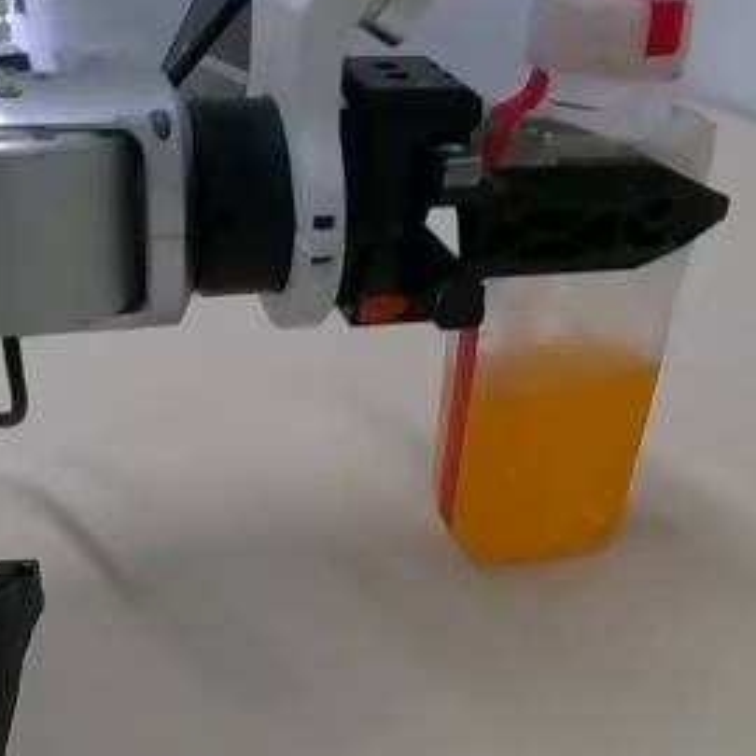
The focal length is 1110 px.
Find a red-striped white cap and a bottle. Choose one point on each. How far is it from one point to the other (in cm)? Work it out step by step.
Red-striped white cap: at (597, 26), depth ≈ 29.0 cm
Bottle: at (553, 379), depth ≈ 32.4 cm
Gap in the image plane ≈ 9.0 cm
Depth gap = 32.4 - 29.0 = 3.4 cm
Total distance = sqrt(gap in the image plane^2 + depth gap^2) = sqrt(9.0^2 + 3.4^2) = 9.6 cm
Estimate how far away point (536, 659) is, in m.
0.304
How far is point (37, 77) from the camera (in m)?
0.259
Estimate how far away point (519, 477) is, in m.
0.339
